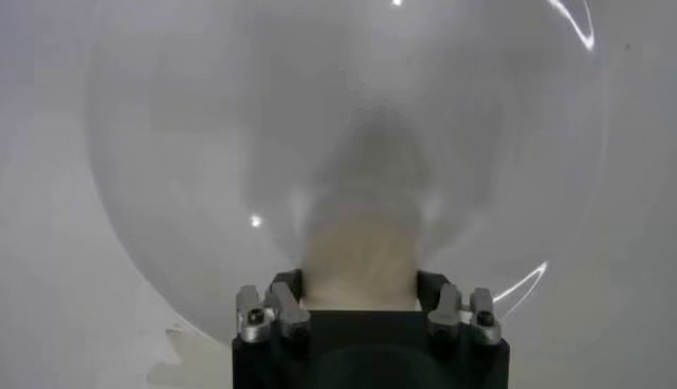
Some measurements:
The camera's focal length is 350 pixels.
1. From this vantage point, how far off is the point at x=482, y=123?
about 9.2 inches
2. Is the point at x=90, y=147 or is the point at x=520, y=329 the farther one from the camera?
the point at x=520, y=329
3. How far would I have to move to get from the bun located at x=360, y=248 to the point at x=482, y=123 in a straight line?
about 4.7 inches
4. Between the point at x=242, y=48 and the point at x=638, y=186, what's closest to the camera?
the point at x=242, y=48
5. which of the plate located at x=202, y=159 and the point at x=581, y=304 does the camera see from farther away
the point at x=581, y=304
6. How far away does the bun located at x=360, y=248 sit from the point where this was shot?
about 9.1 inches
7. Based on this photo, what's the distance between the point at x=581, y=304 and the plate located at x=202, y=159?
about 11.6 inches
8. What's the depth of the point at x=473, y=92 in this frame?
about 9.1 inches
